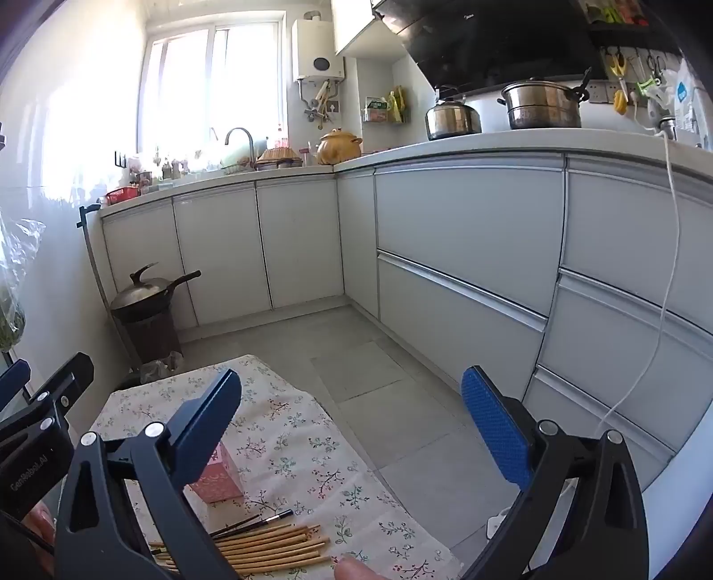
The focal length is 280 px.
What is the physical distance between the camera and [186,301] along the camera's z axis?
118.1 centimetres

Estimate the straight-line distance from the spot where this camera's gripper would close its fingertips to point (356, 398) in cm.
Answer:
82.8

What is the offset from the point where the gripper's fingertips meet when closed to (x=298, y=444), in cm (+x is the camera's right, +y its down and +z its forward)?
(-9.5, 22.3, 29.5)

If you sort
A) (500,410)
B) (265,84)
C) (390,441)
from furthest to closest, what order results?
(265,84)
(390,441)
(500,410)

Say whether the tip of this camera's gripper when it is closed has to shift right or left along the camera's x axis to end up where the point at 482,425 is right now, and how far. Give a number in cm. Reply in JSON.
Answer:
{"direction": "right", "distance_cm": 4.8}

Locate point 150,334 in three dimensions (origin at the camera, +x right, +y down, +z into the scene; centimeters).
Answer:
(-82.8, 16.1, 89.7)

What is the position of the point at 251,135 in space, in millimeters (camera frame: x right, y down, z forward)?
(-618, -979, 1399)

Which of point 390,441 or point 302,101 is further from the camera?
point 302,101

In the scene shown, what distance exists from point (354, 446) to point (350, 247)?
0.914 metres

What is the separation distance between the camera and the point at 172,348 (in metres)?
1.003

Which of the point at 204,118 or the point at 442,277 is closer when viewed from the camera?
the point at 442,277

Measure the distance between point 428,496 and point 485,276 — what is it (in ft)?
1.849

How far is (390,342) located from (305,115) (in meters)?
1.574

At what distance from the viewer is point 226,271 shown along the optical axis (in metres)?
1.229

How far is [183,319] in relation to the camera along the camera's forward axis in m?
1.200

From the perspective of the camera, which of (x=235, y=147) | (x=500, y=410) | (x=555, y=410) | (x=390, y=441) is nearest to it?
(x=500, y=410)

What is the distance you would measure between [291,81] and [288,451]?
206.9 centimetres

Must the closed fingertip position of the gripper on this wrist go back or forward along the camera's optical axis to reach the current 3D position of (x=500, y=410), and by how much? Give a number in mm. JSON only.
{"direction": "back", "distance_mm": 52}

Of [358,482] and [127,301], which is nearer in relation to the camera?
[358,482]

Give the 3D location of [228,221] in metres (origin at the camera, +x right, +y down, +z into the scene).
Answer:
(-0.577, -0.346, 1.156)

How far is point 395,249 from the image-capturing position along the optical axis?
968 mm

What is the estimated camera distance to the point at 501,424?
0.074 meters

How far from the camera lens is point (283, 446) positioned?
0.418 meters

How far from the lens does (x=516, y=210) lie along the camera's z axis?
0.483 metres

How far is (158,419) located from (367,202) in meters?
1.026

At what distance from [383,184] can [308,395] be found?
749 millimetres

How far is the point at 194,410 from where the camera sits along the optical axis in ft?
0.245
